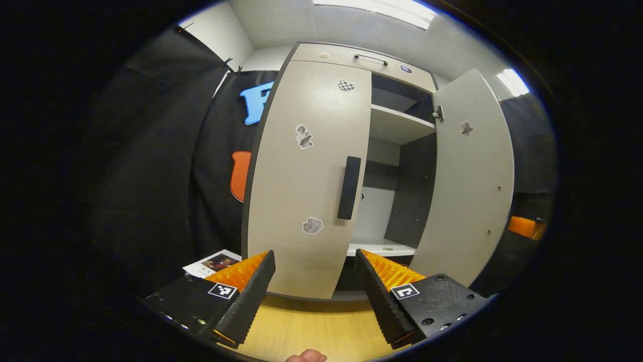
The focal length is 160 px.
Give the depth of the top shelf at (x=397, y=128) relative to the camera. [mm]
approximately 464 millimeters
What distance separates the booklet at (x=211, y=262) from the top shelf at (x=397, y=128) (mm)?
approximately 997 millimeters
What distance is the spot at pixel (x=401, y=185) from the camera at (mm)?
approximately 600 millimeters
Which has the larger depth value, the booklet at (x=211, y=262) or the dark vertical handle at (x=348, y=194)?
the booklet
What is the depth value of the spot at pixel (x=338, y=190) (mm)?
approximately 350 millimeters
